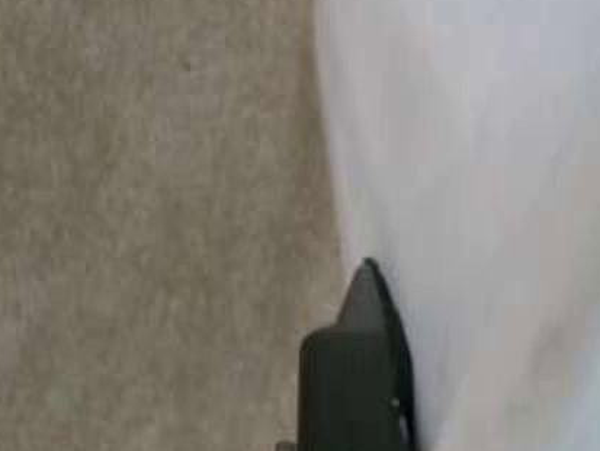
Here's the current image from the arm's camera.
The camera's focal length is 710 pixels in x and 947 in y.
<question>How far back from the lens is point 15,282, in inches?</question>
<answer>14.9 inches.</answer>
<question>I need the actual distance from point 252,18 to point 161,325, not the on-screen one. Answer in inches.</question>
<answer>6.2 inches.</answer>
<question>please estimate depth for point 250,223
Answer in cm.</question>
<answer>46.1 centimetres.</answer>
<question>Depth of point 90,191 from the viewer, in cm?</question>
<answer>40.1 centimetres.</answer>
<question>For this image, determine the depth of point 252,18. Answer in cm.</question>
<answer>46.4 centimetres.</answer>
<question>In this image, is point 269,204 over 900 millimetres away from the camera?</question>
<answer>No.</answer>
